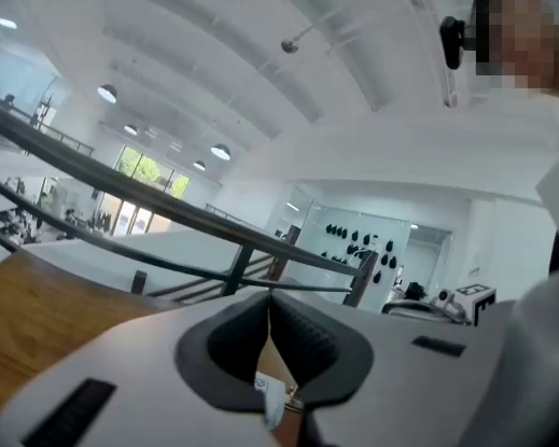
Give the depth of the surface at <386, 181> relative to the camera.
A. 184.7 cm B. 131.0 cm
A

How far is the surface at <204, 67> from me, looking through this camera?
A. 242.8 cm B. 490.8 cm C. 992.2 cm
A

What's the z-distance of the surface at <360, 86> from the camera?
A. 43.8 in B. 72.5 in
B

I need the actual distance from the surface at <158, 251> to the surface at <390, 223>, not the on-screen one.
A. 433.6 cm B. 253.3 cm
A

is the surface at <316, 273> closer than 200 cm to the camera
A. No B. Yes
A

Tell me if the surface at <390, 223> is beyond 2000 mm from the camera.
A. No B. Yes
B

